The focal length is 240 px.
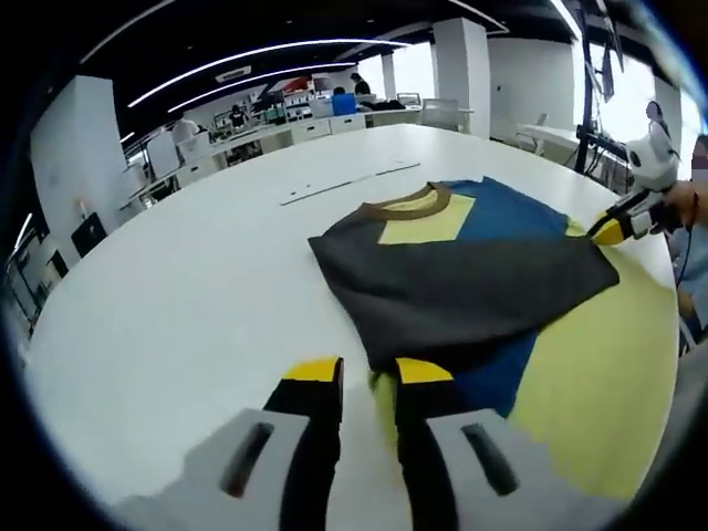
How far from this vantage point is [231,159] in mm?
3729

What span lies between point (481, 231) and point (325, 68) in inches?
295.00

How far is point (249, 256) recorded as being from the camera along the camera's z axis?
0.257 meters

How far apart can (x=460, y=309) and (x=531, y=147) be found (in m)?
3.082

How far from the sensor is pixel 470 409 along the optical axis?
0.197 ft

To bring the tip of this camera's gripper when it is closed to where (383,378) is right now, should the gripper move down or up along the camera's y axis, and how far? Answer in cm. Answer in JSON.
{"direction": "down", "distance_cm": 2.1}

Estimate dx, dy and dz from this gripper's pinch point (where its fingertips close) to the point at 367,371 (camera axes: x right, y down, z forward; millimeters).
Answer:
(5, 20, 15)

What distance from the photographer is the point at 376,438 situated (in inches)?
4.09

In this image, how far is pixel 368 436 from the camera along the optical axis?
10.5cm

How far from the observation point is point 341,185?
15.43 inches

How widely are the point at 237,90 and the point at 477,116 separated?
19.835 feet

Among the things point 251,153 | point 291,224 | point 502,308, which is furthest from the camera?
point 251,153

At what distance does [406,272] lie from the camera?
0.648 ft

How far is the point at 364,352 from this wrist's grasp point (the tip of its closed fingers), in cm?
2.8

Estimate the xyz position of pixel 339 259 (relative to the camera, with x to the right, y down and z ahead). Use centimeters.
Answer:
(-2.3, -0.2, 21.2)

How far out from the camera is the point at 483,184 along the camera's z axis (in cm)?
32.5

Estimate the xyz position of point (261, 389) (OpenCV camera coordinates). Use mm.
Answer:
(-70, 88, 131)

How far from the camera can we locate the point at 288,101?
4598mm

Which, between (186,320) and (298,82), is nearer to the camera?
(186,320)

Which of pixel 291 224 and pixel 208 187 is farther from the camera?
pixel 208 187

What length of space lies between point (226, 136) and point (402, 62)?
4.684 metres

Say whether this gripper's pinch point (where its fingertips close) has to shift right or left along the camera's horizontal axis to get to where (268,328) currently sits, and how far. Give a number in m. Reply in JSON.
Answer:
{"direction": "left", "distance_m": 0.075}

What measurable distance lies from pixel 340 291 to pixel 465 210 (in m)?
0.196

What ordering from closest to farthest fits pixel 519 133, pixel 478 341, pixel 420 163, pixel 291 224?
1. pixel 478 341
2. pixel 291 224
3. pixel 420 163
4. pixel 519 133

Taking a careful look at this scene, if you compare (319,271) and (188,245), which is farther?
(188,245)

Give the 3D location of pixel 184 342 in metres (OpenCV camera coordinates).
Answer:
(-0.169, 0.076, 0.161)

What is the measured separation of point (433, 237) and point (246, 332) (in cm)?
20.2
